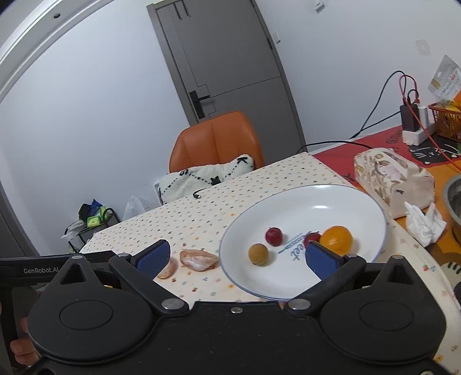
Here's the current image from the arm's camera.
> narrower than 4 centimetres, the yellow fruit at (258, 253)? Write 1 for yes and 0 for no.
1
> Let me check the distance from the tissue pack at (392, 180) to the yellow fruit at (258, 253). Roughly is fine. Say it as you would aloud.
Twenty centimetres.
> How much distance separates the camera from the orange? Roughly is fine. Say it as you would aloud.
Twenty-one centimetres.
> For this photo, is the tissue pack or the white plate closer to the camera?
The tissue pack.
